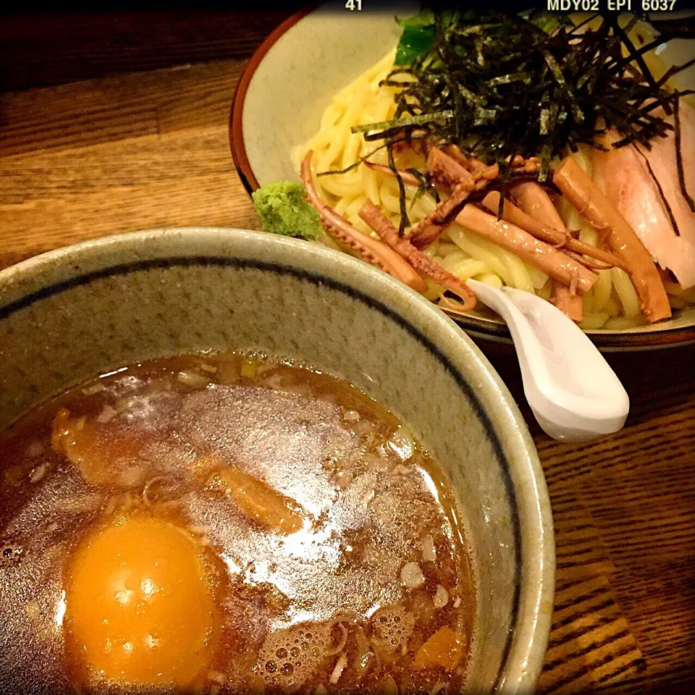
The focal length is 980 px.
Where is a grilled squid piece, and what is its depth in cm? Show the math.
Pixel: (360, 238)
Endpoints: (302, 180), (423, 292)
Apparent size = sqrt((423 - 302)^2 + (292 - 180)^2) = 165 px
Real size ≈ 7.1 cm
Depth = focal length * real size / apparent size = 980 * 7.1 / 165 = 42.2 cm
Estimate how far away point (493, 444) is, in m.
0.28
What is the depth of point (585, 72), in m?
0.45
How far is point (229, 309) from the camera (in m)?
0.32
